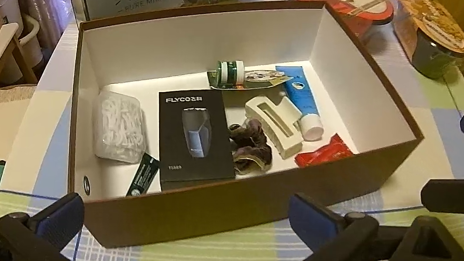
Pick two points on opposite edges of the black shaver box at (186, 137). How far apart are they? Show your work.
Real span ≈ 7.7 cm
Edge pixels: (159, 141), (227, 131)
Span in pixels = √((227 - 159)² + (141 - 131)²) = 69 px
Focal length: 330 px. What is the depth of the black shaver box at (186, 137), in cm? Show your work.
Depth = focal length · real span / span in pixels = 330 · 7.7 / 69 = 36.8 cm
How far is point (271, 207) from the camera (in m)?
0.30
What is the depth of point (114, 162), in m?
0.39
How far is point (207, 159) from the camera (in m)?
0.34
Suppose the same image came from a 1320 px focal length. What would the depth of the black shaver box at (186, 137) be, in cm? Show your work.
Depth = focal length · real span / span in pixels = 1320 · 7.7 / 69 = 147.3 cm
